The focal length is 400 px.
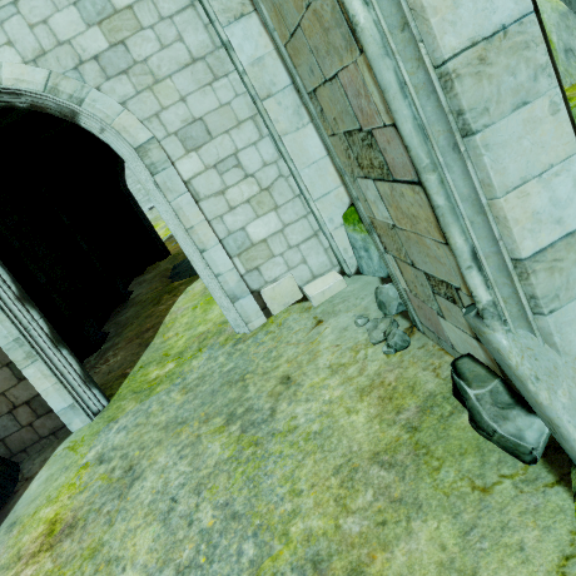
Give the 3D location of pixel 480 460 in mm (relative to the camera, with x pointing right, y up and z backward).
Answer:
(1270, -1118, -2874)

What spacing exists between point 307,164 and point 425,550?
4.47 metres

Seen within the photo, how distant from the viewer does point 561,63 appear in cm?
331

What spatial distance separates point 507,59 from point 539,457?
226 centimetres

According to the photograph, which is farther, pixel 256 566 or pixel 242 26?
pixel 242 26

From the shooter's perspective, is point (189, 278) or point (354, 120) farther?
point (189, 278)

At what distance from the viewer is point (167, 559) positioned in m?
3.48

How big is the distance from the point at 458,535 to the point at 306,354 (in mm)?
2665

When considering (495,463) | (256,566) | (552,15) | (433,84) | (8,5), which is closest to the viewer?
(433,84)

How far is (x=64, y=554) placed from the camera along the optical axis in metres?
4.14

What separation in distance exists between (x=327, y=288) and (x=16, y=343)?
460 centimetres

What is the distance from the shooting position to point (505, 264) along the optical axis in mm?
2214

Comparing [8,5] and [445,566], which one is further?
[8,5]

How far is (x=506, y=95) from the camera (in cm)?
181

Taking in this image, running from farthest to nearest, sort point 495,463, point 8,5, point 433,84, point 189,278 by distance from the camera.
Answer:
point 189,278 > point 8,5 > point 495,463 > point 433,84

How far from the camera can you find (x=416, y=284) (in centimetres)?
356

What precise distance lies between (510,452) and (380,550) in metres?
1.02

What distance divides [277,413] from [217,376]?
5.59 ft

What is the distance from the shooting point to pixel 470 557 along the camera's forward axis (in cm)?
245

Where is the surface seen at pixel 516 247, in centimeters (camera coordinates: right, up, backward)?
(117, 22, -209)

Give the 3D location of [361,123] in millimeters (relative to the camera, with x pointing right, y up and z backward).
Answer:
(493, 1124, -2620)

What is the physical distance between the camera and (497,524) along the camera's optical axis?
2.52 meters

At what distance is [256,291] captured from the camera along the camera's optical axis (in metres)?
6.36
